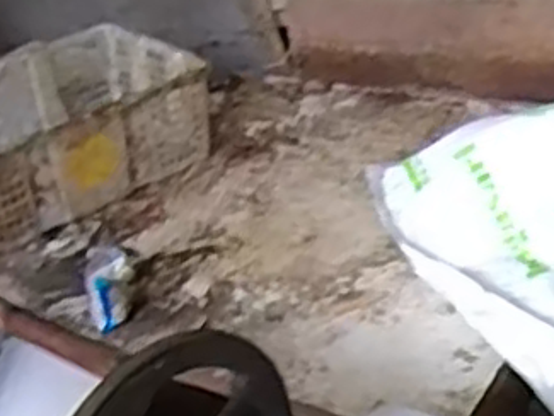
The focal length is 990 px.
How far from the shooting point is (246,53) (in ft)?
6.539

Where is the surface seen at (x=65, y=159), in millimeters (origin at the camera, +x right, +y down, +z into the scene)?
(-312, -73, 1489)

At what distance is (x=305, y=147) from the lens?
5.316 feet

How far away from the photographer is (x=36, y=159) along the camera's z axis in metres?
1.453

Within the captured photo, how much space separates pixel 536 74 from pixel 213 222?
2.036 feet

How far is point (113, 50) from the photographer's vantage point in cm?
181.1

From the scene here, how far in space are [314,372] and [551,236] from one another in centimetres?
31.6

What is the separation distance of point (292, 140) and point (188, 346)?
101.8 centimetres

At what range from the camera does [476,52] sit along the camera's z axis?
1.694 metres

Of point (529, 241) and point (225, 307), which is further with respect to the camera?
point (225, 307)

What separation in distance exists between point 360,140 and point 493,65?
0.928 ft

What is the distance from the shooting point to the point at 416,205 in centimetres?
121.4

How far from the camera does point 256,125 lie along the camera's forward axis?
171.5 centimetres

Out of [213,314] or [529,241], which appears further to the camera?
[213,314]

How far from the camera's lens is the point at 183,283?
1.340m

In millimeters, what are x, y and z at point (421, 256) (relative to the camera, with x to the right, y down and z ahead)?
(173, 57, 1168)

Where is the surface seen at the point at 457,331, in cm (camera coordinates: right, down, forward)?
(21.4, 14.5, 116.0)

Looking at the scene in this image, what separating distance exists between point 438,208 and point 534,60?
1.852ft

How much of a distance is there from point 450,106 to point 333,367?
694mm

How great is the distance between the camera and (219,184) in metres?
1.563
